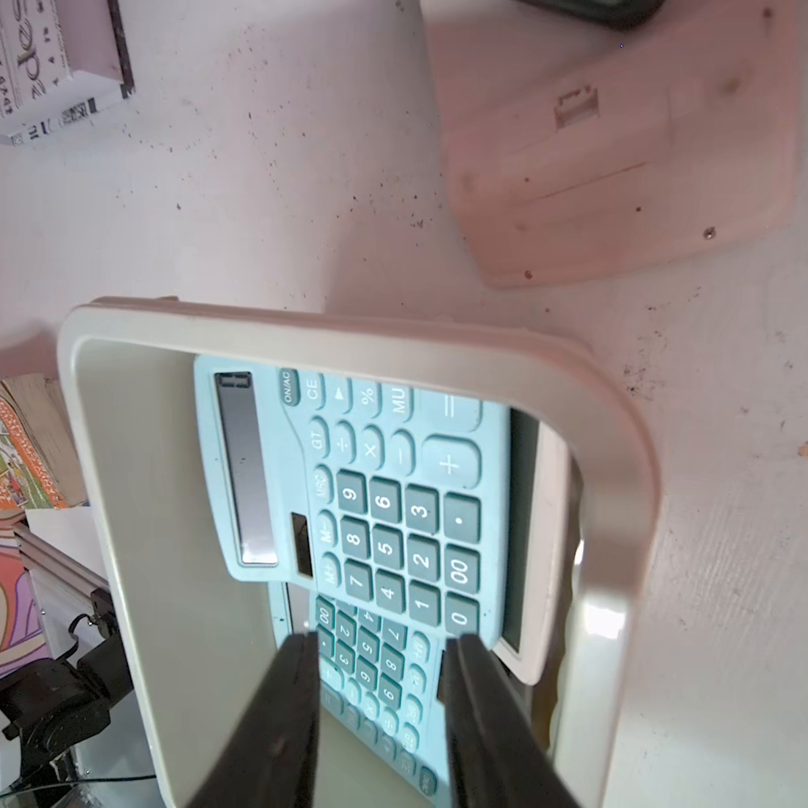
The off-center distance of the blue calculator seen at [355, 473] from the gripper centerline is 1.7 cm to the left.
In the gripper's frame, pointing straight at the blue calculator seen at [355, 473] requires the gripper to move down.
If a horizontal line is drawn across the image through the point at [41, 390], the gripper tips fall below it.
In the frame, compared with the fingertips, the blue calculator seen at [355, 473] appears higher.
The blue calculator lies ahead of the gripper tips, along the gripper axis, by 10.7 cm.
